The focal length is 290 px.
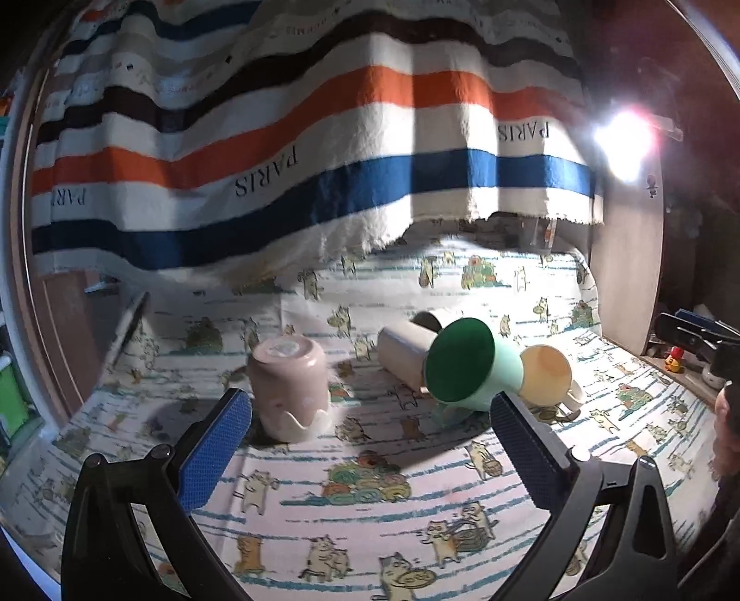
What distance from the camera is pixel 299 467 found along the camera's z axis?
9.15 inches

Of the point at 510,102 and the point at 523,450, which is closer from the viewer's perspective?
the point at 523,450

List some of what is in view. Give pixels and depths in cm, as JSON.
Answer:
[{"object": "mint green cup", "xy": [467, 363], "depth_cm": 30.1}, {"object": "cream cup", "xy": [405, 354], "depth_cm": 34.7}, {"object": "pink cup", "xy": [289, 386], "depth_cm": 24.5}, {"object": "cloth", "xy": [370, 499], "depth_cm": 19.9}]

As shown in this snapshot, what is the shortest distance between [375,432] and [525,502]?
0.558 ft

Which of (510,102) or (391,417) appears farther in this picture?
(510,102)

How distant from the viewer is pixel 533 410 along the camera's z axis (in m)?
0.29

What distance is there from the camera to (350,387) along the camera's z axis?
0.37 m

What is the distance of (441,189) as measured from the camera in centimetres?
39.6

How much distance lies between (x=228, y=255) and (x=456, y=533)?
0.42 metres

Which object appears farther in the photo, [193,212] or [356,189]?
[193,212]

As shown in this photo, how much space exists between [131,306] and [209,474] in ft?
1.56

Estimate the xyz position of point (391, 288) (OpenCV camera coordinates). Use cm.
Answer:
(3.9, -3.3, 47.0)

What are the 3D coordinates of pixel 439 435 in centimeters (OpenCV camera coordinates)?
(7.4, 13.3, 27.0)

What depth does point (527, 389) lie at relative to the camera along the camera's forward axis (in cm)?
29.6

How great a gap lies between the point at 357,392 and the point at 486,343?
0.569ft

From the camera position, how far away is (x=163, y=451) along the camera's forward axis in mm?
62

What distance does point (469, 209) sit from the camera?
15.17 inches

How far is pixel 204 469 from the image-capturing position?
0.221ft
